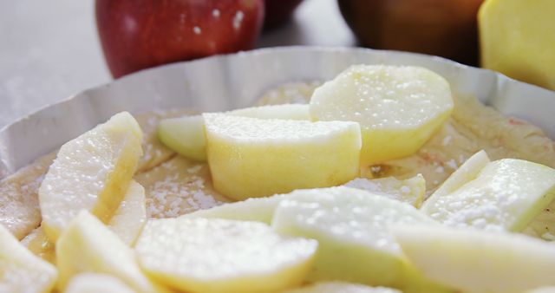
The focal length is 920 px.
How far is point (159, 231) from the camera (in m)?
0.327
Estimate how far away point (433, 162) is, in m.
0.407
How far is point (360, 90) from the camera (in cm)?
40.3
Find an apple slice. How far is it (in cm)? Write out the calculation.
Pixel: (350, 233)
Opposite edges: (277, 205), (409, 266)
Size in pixels = √((409 - 277)² + (266 - 205)²) = 145 px
Real size ≈ 5.0 cm
Depth = focal length · real size / size in pixels = 920 · 5.0 / 145 = 31.7 cm
